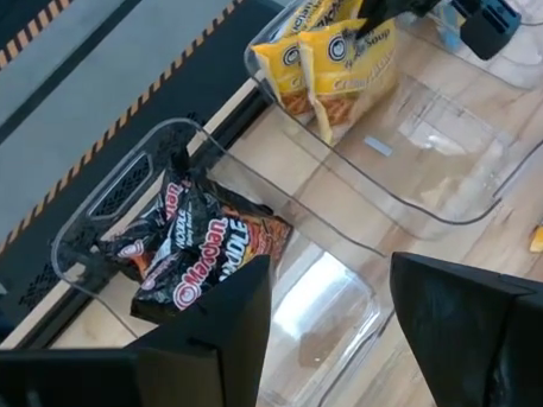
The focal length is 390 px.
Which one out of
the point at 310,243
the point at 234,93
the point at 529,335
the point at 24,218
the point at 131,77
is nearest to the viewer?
the point at 529,335

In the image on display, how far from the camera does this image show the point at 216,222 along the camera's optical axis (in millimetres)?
324

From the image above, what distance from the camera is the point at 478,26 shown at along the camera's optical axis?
270 mm

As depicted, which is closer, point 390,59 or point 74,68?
point 390,59

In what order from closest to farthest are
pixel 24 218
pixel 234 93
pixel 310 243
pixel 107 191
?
pixel 107 191
pixel 310 243
pixel 234 93
pixel 24 218

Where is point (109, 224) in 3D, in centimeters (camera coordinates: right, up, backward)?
(-14.9, -2.0, -36.5)

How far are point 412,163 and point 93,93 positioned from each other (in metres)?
1.530

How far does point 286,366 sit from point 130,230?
0.196 metres

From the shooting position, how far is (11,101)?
165.9 centimetres

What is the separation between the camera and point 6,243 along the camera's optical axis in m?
1.354

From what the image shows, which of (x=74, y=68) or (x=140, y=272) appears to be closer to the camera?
(x=140, y=272)

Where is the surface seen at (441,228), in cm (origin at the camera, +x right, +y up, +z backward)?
(17.1, -2.5, -37.7)

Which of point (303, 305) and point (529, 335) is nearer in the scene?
point (529, 335)

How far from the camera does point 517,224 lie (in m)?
0.363

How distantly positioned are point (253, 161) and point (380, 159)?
14.2 cm

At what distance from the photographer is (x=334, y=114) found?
37.8cm

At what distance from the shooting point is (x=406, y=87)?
435mm

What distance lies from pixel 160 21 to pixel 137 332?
5.210ft

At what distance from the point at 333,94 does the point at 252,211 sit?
135 millimetres

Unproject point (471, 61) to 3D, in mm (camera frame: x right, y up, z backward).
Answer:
(231, 165, -430)

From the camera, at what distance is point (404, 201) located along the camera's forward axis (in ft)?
1.290

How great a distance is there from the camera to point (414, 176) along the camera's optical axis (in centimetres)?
40.0

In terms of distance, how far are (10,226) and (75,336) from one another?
127.4cm
